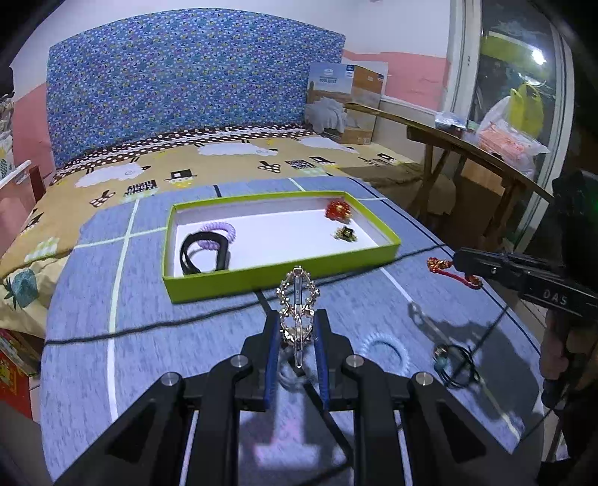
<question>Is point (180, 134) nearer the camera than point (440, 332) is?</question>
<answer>no</answer>
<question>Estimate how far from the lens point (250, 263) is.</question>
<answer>25.8 cm</answer>
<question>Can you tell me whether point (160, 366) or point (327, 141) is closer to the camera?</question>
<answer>point (160, 366)</answer>
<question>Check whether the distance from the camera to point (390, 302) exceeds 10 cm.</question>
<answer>yes</answer>
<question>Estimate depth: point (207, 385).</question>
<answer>6.4 cm</answer>
